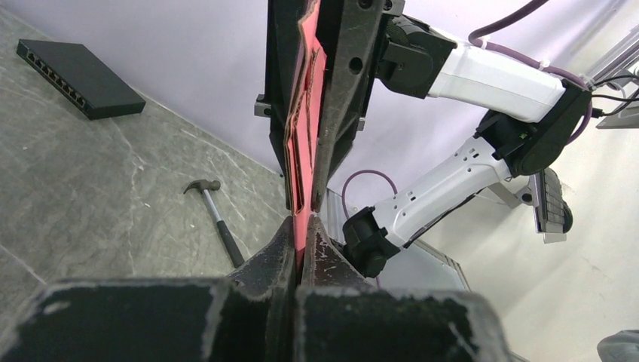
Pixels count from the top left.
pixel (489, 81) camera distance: 34.3 cm
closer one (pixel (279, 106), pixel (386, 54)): pixel (279, 106)
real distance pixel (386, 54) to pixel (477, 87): 13.6 cm
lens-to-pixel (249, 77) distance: 67.4 cm
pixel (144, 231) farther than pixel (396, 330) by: 39.0 cm
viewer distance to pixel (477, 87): 34.4 cm
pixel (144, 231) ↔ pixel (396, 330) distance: 45.8 cm
